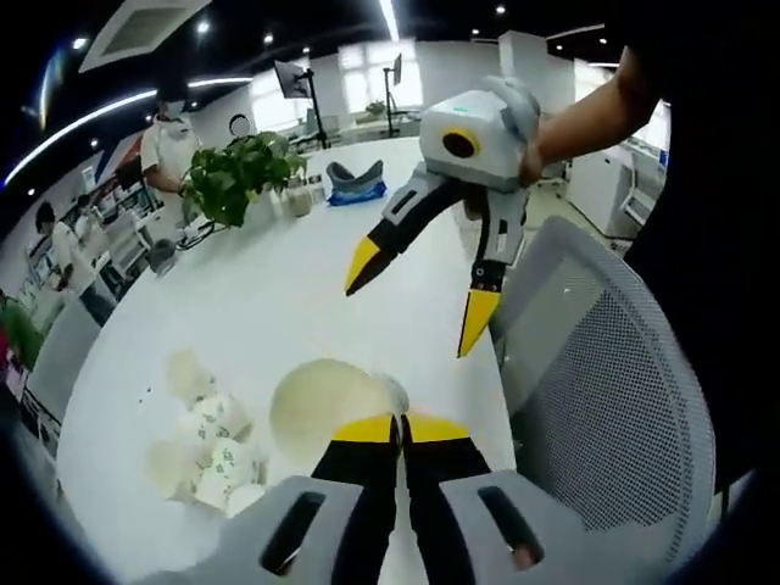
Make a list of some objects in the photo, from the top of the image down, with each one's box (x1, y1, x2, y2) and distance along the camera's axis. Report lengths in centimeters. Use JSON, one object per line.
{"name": "green potted plant", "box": [356, 100, 386, 124], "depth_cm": 353.9}
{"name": "green potted plant", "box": [184, 132, 306, 227], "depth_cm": 50.6}
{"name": "blue and gray object", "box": [327, 160, 386, 206], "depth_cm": 70.7}

